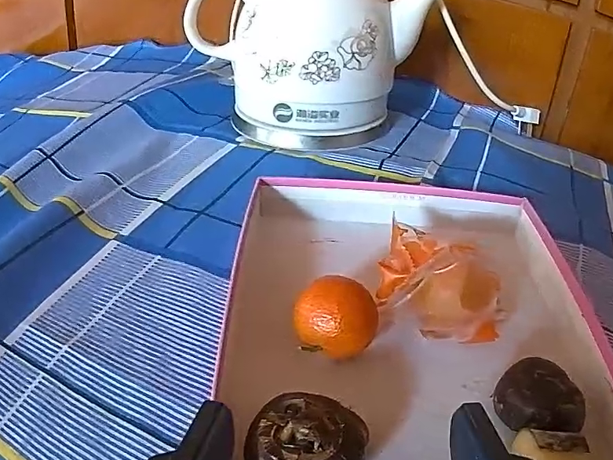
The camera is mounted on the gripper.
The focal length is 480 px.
<question>Set the gripper width for the orange: how wide is it? A rough figure will do. Spell it out.</question>
<answer>Thirty-nine millimetres</answer>
<question>how far away is the blue checked cloth from the camera in this shot
A rough figure will do. Spell it out.</question>
<answer>Two hundred forty-eight millimetres</answer>
<question>Calculate the distance from the blue checked cloth located at (5, 249) to the orange located at (337, 312). A rough figure will do. Spell it out.</question>
<answer>Two hundred twelve millimetres</answer>
<question>How far does the camera sit from the orange? A rough figure will do. Spell it out.</question>
<answer>Two hundred twelve millimetres</answer>
